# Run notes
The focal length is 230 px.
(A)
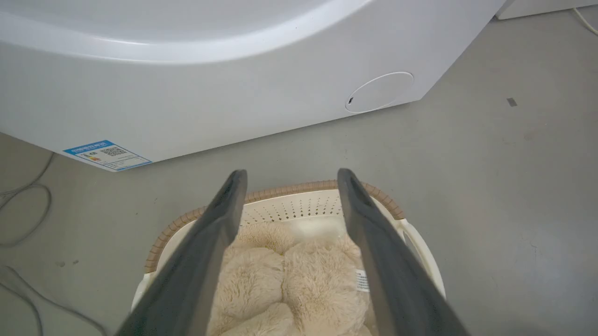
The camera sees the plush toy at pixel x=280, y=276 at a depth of 28.9 cm.
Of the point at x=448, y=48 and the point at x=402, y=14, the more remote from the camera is the point at x=448, y=48.
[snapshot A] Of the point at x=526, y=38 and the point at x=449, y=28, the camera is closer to the point at x=449, y=28.
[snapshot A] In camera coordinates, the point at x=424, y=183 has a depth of 43.1 cm.
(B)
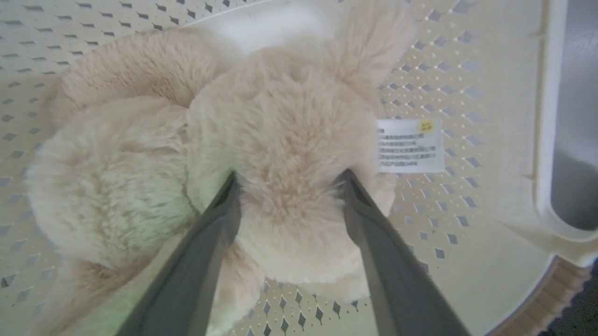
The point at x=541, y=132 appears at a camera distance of 8.9 cm.
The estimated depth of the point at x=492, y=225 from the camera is 11.9 cm.
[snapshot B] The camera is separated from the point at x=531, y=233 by 10.2 cm.
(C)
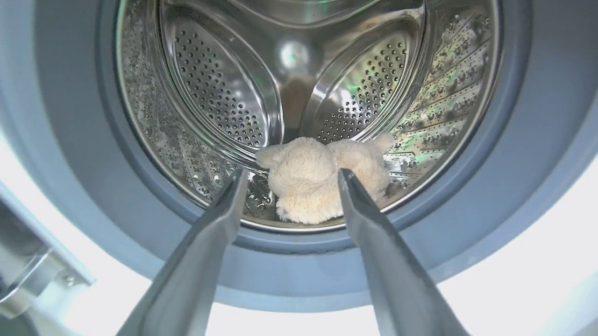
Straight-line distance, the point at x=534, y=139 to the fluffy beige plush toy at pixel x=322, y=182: 23.4 cm.
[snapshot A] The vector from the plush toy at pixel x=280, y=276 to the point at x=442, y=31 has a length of 36.1 cm.
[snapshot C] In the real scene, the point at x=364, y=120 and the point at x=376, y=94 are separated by 5.9 cm, point to point.
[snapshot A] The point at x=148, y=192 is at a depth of 44.4 cm.
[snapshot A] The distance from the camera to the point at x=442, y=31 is 27.0 cm.
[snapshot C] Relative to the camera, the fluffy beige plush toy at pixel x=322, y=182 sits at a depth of 34.1 cm.
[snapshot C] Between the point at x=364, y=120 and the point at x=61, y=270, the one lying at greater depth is the point at x=364, y=120.
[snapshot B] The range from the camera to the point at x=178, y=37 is 16.1 cm.
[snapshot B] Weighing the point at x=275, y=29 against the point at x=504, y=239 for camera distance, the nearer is the point at x=504, y=239.
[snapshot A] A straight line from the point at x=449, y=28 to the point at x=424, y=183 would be 26.7 cm long.
